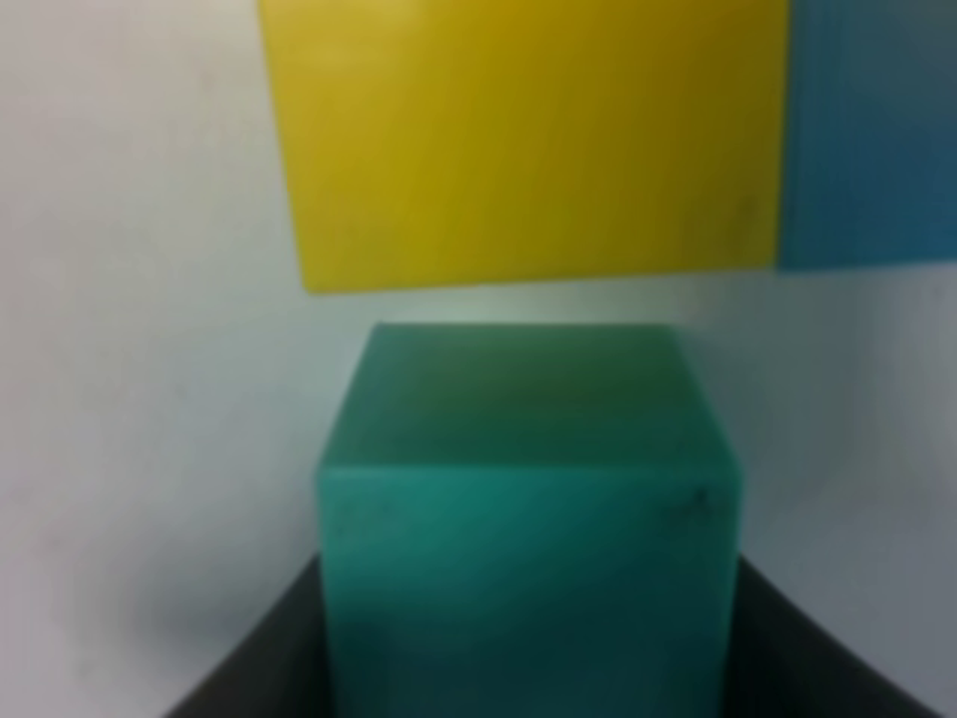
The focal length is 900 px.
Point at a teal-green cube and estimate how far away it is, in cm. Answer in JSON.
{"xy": [530, 485], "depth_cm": 9.1}
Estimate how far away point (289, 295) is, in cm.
11.9
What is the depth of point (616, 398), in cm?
10.3
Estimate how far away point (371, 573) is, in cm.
9.5
